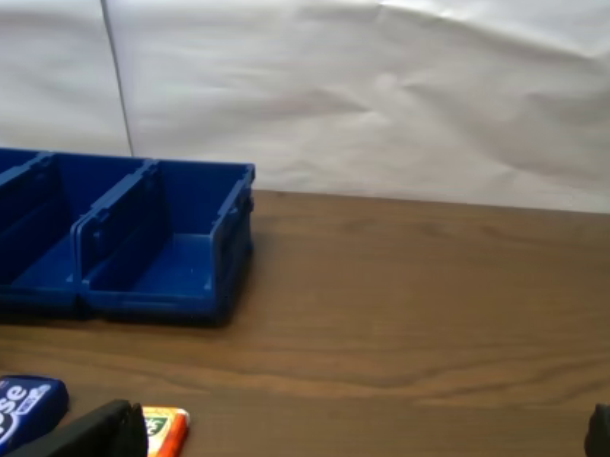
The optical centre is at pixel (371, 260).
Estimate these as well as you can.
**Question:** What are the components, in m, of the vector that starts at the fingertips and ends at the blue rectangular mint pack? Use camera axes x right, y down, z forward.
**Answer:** (-0.198, 0.054, 0.168)

